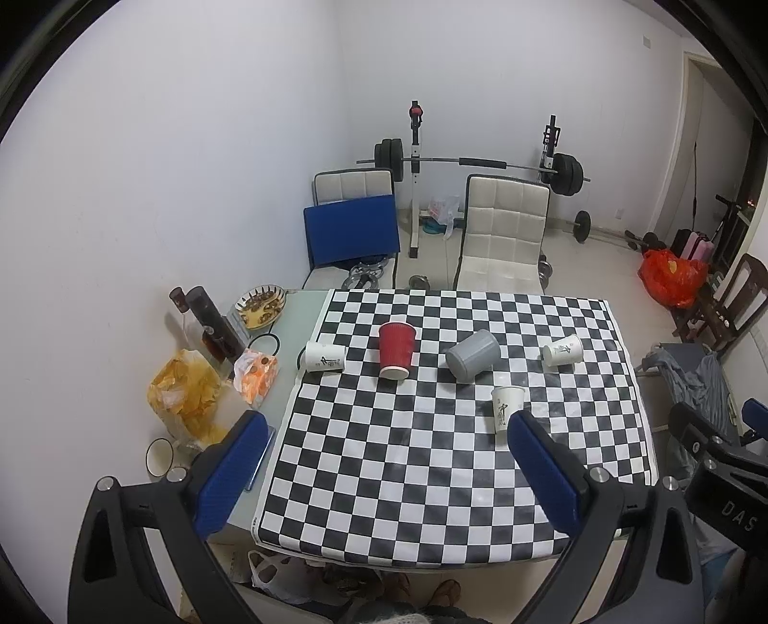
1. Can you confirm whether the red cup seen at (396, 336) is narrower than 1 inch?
No
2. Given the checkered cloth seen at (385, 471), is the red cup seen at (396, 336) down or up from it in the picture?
up
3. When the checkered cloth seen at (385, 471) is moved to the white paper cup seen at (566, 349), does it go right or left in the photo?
right
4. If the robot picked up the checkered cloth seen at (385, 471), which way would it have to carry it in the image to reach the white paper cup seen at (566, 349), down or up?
up
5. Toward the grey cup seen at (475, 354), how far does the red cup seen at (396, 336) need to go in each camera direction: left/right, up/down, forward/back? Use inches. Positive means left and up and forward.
(-6.7, -1.4, -2.0)
